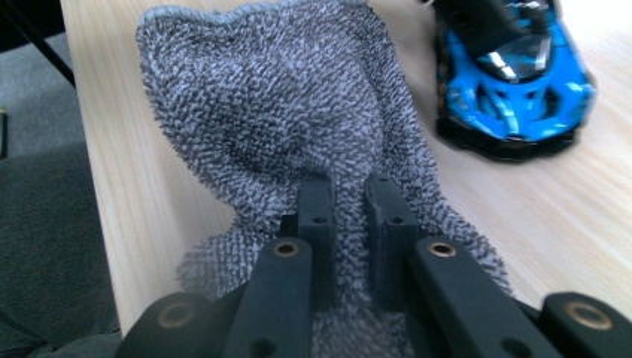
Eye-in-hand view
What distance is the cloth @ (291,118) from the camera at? 95 mm
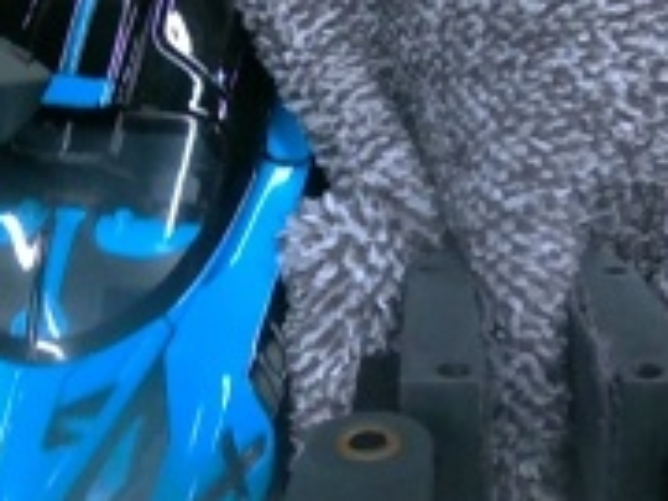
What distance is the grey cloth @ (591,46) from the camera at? 81 mm
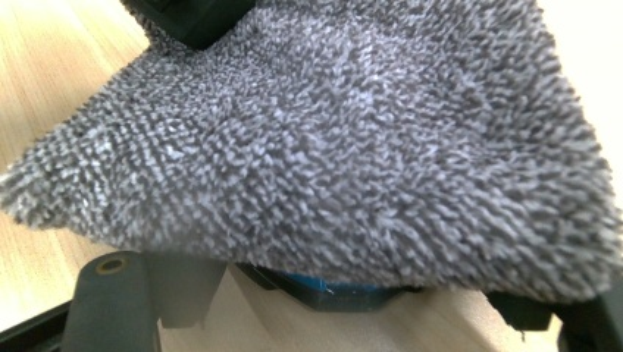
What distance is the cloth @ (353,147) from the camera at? 60 mm
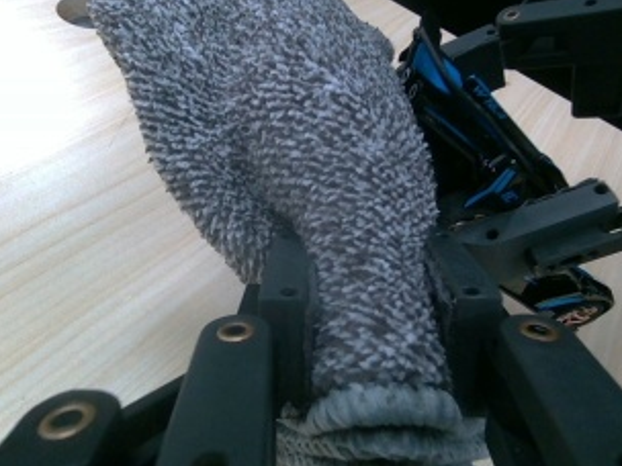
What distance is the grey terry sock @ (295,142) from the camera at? 98 mm
